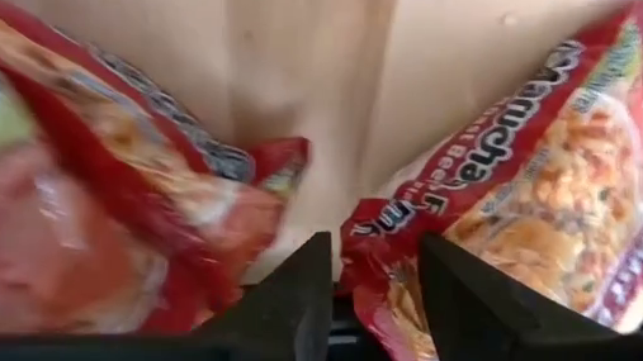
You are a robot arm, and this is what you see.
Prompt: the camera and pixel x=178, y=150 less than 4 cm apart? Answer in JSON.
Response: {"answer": false}

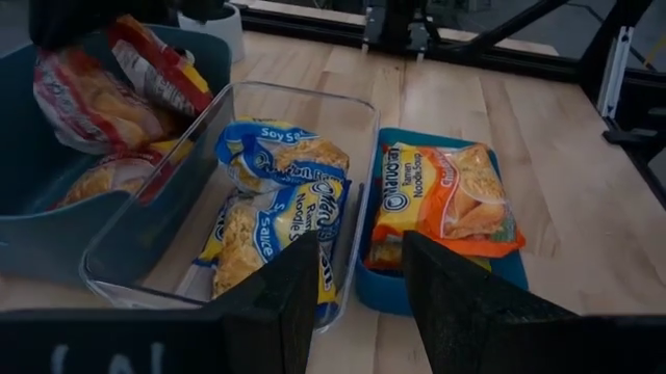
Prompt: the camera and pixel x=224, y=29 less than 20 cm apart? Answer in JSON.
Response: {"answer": false}

